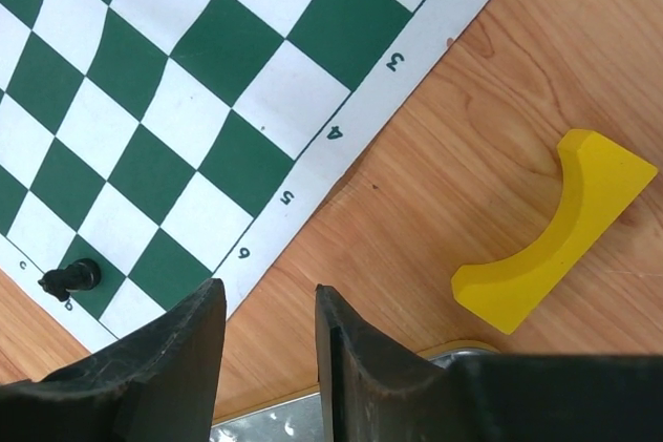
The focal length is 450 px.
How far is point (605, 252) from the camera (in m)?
0.177
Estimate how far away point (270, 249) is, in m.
0.216
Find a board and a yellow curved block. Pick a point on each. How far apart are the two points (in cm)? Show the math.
Board: at (128, 127), depth ≈ 22.1 cm
Yellow curved block: at (501, 288), depth ≈ 16.7 cm
Difference in the image plane ≈ 17.4 cm
Depth difference = 22.1 - 16.7 = 5.4 cm
Straight-line distance = √(difference in the image plane² + depth difference²) = √(17.4² + 5.4²) = 18.2 cm
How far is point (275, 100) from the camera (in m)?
0.196
